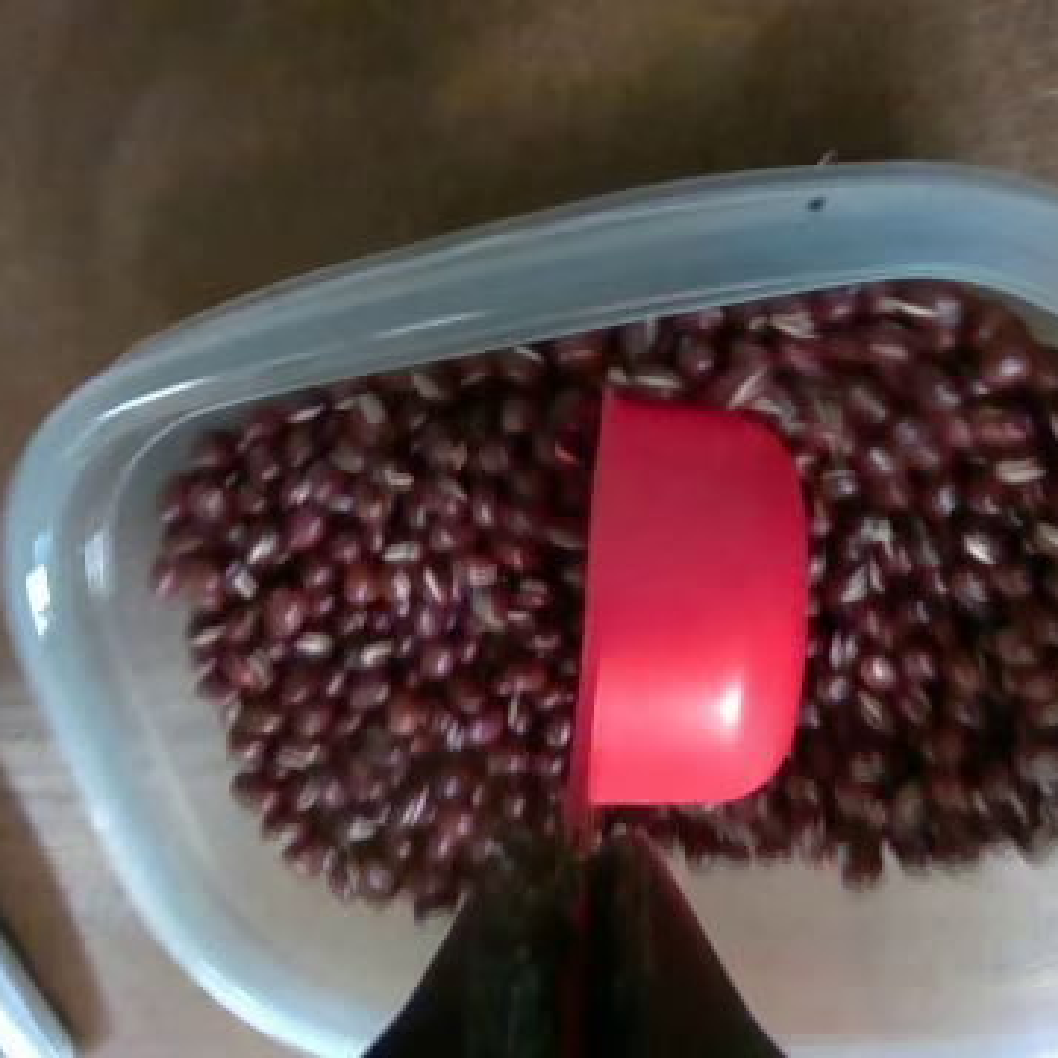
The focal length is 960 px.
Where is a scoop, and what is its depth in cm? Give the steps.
Location: (697, 504)
Endpoints: (681, 802), (710, 409)
Apparent size = √((710 - 681)² + (802 - 409)²) = 394 px
Real size ≈ 5.2 cm
Depth = focal length · real size / apparent size = 960 · 5.2 / 394 = 12.7 cm
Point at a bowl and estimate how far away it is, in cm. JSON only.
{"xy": [997, 956], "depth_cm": 20.4}
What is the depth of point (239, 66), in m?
0.176
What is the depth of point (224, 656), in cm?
15.2
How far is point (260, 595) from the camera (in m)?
0.148
